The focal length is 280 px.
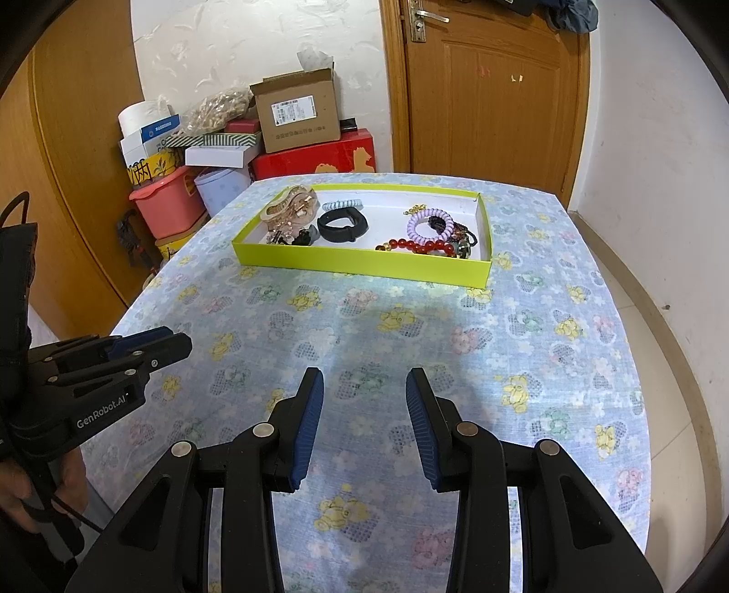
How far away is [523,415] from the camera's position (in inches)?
6.43

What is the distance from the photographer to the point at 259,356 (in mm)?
221

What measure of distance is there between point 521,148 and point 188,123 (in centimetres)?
122.9

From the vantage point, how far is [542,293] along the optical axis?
238 mm

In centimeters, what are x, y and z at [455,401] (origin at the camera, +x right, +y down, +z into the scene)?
(6.4, 6.6, 18.0)

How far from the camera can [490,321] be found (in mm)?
223

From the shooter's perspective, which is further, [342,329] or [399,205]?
[399,205]

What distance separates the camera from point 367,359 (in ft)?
0.691

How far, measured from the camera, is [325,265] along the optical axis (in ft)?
0.920

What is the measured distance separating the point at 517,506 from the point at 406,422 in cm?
9.8

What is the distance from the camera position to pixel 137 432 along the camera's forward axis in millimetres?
170

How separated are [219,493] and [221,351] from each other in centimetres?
12.6

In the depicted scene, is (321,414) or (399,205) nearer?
(321,414)

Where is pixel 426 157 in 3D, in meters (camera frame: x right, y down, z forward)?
(0.241, -0.566, 0.945)

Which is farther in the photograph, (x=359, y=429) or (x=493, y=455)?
(x=359, y=429)

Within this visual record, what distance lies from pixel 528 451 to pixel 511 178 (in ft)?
4.151

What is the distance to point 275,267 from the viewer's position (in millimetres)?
304

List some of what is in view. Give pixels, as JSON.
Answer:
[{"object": "red bead bracelet", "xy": [417, 247]}]
